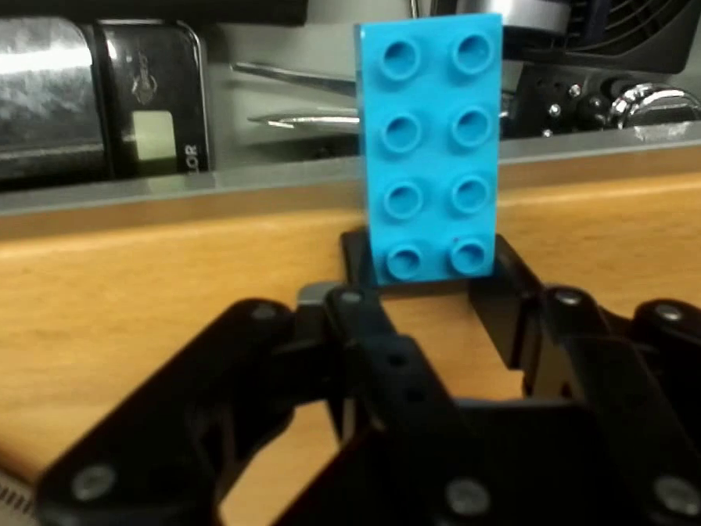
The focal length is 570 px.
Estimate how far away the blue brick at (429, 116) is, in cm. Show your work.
Actual size ≈ 6.5 cm
Edge pixels: (429, 18), (429, 281)
Size in the image = 281 - 18 = 263 px
Depth = focal length * actual size / size in the image = 570 * 6.5 / 263 = 14.1 cm
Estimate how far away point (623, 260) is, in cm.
17.7
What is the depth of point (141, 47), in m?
0.286
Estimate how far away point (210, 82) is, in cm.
31.5
